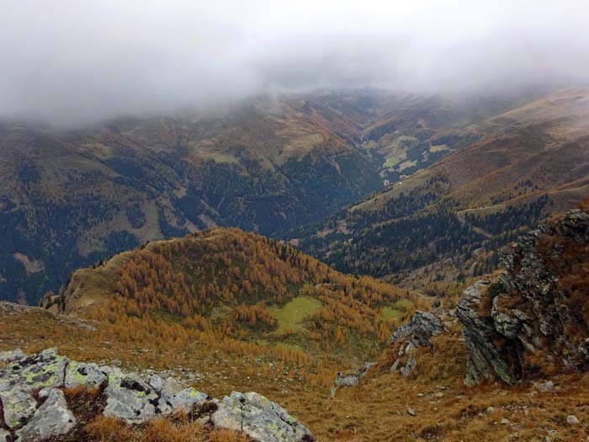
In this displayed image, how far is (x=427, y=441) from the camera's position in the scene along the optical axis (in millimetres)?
24266

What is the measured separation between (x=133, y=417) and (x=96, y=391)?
2771 mm

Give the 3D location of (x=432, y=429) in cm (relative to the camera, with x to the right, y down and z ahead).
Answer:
(1020, 1538, 2555)

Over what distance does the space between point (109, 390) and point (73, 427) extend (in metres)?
2.46

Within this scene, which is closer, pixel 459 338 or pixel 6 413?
pixel 6 413

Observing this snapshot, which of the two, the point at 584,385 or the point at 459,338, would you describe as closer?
the point at 584,385

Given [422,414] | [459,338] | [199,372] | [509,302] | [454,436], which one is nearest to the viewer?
[454,436]

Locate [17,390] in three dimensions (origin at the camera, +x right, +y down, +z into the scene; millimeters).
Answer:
(-13632, 8316, 17047)

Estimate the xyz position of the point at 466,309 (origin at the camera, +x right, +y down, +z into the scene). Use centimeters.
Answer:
(2086, 1071, 4203)

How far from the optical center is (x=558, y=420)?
867 inches

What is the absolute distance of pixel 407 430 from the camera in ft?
88.7

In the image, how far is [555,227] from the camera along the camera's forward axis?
36.9 m

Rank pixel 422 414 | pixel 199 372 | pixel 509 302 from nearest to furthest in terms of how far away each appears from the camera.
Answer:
pixel 422 414 < pixel 509 302 < pixel 199 372

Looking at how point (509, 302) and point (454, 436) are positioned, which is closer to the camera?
point (454, 436)

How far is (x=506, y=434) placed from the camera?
21.8m

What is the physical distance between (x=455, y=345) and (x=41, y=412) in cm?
4603

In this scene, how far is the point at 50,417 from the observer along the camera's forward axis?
15477mm

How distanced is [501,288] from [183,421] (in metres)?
38.8

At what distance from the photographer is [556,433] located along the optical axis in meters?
20.5

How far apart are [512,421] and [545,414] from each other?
6.77ft

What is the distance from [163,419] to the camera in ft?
53.9

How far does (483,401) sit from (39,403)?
30.6 metres

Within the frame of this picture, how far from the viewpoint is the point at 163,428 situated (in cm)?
1559
